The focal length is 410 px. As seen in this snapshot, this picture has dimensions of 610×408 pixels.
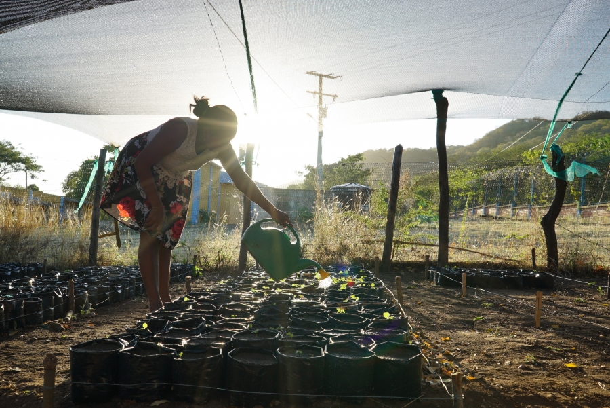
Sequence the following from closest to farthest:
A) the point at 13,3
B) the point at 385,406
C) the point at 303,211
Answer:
the point at 385,406 → the point at 13,3 → the point at 303,211

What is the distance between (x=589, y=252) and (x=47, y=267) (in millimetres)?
7648

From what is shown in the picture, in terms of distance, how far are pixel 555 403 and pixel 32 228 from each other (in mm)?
6772

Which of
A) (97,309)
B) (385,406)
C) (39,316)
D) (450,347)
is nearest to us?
(385,406)

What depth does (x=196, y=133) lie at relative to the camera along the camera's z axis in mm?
2350

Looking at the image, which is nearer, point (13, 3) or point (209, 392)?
point (209, 392)

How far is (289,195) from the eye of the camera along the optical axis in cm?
847

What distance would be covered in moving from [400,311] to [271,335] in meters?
1.08

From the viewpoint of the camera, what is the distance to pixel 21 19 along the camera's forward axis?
2.21 metres

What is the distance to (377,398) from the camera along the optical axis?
5.57 ft

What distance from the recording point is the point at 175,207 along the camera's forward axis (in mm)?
2561

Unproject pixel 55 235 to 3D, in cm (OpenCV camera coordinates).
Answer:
(-375, 47, 616)

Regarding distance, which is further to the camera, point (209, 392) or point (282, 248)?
point (282, 248)

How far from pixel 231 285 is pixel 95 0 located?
2242 mm

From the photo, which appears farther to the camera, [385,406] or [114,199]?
[114,199]

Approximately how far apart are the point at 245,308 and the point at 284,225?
1.90 ft

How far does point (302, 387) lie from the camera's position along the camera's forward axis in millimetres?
1651

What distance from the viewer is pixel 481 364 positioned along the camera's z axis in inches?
87.3

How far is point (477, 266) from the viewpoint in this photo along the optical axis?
599 cm

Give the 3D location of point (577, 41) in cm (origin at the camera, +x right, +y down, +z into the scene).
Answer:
(218, -130, 327)

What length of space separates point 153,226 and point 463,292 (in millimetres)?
3329

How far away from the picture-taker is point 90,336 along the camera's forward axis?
270 centimetres

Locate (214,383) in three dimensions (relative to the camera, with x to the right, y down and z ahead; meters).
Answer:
(-0.38, 0.75, 1.70)
